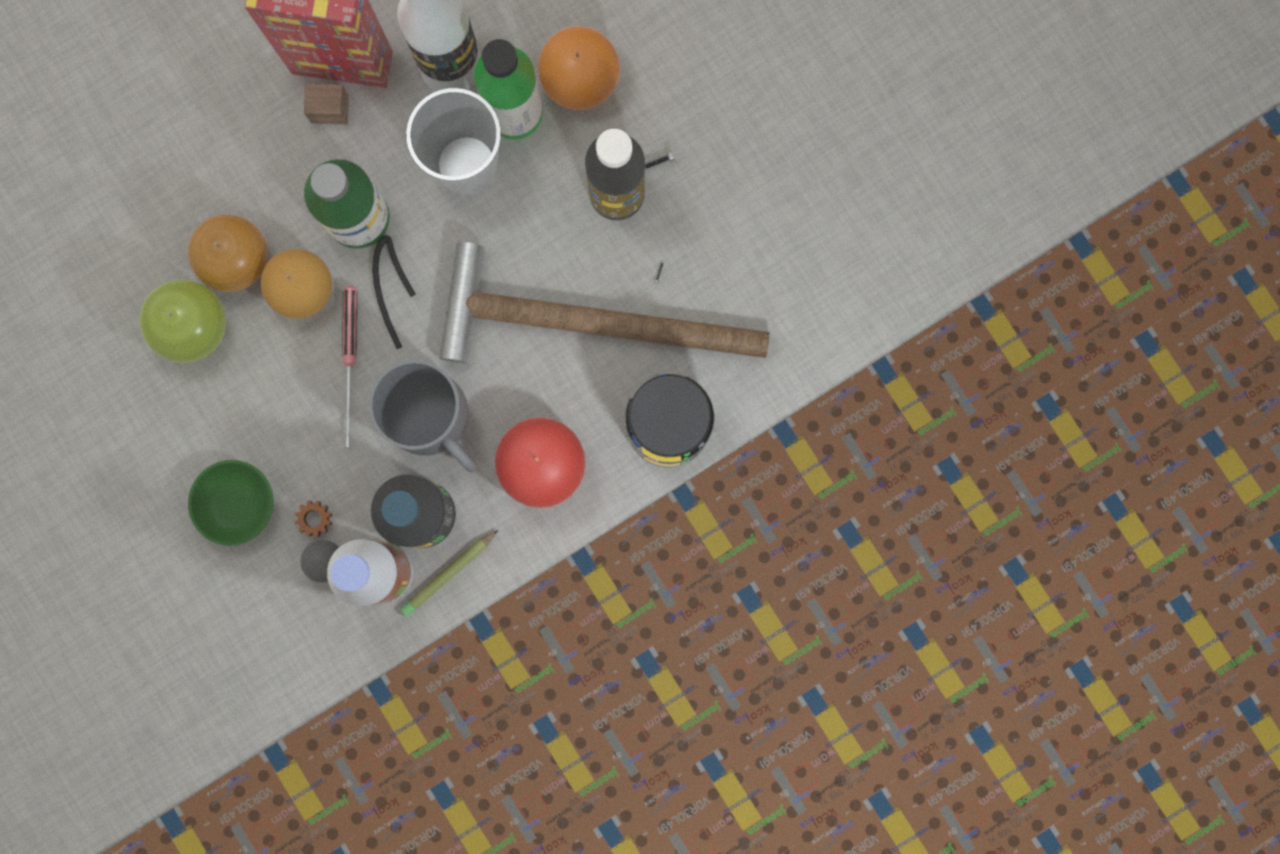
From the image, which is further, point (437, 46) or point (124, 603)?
point (124, 603)

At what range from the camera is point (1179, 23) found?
1.504m

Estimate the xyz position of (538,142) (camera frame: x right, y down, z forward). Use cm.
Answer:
(-9.7, -27.1, 149.3)

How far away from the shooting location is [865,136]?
149.4 centimetres

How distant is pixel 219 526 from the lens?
4.773 feet

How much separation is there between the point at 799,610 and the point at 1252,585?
599 millimetres

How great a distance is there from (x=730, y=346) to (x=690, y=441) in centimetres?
13.1

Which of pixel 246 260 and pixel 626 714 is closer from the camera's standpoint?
pixel 246 260

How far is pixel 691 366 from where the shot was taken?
1474 mm

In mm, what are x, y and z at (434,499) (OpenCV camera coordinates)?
(-178, 63, 1359)

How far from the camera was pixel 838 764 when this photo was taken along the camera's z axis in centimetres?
204.8

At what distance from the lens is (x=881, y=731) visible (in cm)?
205.1

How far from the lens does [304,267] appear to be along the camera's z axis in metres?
1.426

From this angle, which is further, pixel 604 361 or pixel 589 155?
pixel 604 361

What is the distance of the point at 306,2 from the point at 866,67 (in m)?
0.529

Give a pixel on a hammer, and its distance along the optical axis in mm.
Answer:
[573, 318], 1453 mm

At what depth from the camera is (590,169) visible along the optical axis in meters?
1.364

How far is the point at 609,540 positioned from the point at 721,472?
17.4 centimetres
